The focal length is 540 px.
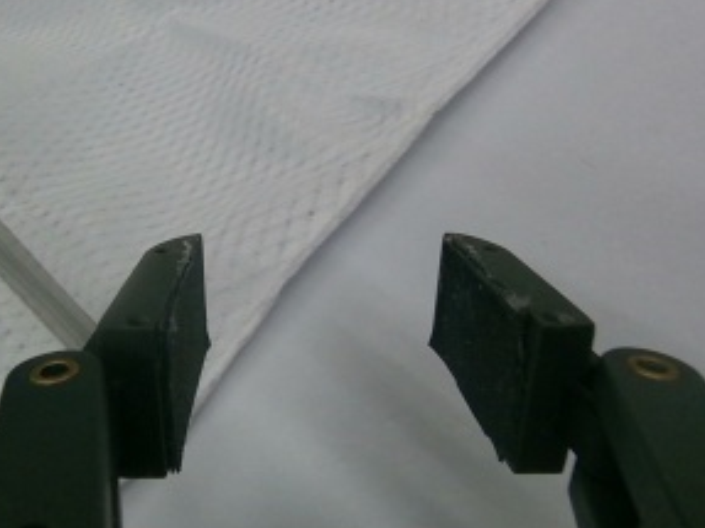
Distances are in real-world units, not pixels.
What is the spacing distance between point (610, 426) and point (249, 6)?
24.2cm

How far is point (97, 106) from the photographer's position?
0.723 ft

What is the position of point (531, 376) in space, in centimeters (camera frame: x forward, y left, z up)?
(7.6, -2.4, -1.5)

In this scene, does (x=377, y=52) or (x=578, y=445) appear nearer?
(x=578, y=445)

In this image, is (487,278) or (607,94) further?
(607,94)

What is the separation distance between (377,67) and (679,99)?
0.101m

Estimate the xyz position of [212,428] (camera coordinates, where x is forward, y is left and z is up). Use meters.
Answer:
(0.139, 0.037, -0.044)

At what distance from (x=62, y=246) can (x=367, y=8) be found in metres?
0.160

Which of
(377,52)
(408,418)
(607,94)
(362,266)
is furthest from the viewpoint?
(377,52)

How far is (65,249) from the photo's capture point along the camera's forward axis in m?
0.178

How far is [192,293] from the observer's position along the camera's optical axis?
9.1 cm

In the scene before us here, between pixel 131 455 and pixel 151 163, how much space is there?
148 mm

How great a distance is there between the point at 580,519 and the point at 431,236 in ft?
0.330

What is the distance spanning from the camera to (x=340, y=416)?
0.451ft

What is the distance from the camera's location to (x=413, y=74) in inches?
8.07

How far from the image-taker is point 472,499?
0.403ft

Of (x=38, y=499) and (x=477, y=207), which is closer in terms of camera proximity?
(x=38, y=499)

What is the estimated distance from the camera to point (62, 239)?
181 millimetres

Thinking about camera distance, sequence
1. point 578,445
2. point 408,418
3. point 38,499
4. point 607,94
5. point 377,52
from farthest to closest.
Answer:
point 377,52 > point 607,94 > point 408,418 > point 578,445 > point 38,499

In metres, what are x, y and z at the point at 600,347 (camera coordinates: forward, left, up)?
(0.140, -0.061, -0.021)

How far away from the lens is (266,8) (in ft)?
0.797

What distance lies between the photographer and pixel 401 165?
18.1 cm

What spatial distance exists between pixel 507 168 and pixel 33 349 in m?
0.160
